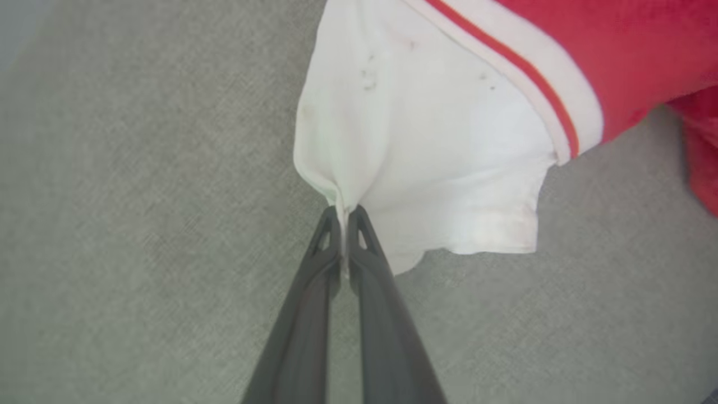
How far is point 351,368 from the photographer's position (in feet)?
0.469

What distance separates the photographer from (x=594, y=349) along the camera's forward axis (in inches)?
5.75

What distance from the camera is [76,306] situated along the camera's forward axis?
0.149 meters

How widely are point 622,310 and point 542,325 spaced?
4.8 cm

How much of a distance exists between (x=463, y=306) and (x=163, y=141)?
0.590 feet

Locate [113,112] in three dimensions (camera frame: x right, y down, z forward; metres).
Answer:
(-0.136, -0.045, 0.147)

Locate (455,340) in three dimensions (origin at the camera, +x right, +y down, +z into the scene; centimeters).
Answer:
(5.1, 7.7, 14.2)

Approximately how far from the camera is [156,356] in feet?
0.481

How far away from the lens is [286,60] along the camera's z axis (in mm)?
139

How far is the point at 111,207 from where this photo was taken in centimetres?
14.7

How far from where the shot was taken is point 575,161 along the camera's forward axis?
5.34 inches

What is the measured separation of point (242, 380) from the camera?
0.145 m

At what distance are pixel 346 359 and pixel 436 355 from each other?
0.047 metres

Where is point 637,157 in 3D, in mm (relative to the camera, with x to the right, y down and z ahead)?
(144, -18, 136)

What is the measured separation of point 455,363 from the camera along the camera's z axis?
14.3cm

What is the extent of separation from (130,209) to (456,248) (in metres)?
0.173

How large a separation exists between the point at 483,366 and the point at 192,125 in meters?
0.200

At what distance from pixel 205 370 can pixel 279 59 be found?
0.560ft
